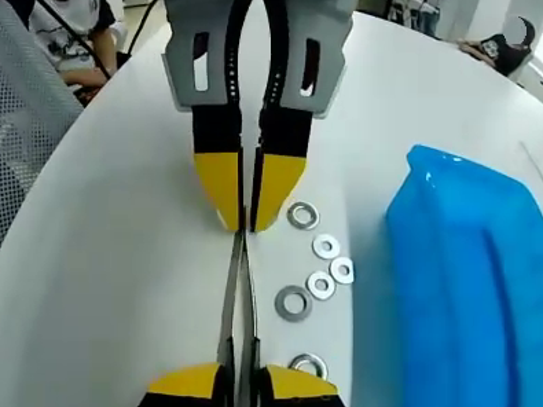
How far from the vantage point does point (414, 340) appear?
0.389 feet

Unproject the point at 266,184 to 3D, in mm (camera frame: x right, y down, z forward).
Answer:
(-3, -9, 140)

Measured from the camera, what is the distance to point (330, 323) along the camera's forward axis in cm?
13.5

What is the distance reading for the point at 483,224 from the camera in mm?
186

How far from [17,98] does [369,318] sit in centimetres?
31.6

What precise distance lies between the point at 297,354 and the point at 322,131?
172 millimetres

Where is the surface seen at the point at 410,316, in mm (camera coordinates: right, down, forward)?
(73, 56, 129)

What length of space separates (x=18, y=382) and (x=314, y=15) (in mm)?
230

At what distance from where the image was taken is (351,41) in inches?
16.15

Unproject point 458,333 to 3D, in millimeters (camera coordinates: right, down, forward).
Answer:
(74, 47, 87)

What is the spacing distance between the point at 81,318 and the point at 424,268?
0.174 m

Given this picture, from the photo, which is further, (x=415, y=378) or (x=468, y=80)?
(x=468, y=80)

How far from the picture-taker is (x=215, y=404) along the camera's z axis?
0.070 metres

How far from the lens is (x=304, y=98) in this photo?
0.125 metres

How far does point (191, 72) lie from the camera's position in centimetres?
11.5

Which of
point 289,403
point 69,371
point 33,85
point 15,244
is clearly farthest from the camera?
point 33,85

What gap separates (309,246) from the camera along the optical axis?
0.531 ft

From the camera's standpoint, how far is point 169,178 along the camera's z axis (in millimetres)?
181

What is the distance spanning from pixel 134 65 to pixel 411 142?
30.8cm

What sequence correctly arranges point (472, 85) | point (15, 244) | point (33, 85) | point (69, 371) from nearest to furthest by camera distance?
point (69, 371)
point (15, 244)
point (33, 85)
point (472, 85)

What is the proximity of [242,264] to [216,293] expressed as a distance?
2.1cm

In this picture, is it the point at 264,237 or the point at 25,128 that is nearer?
the point at 264,237
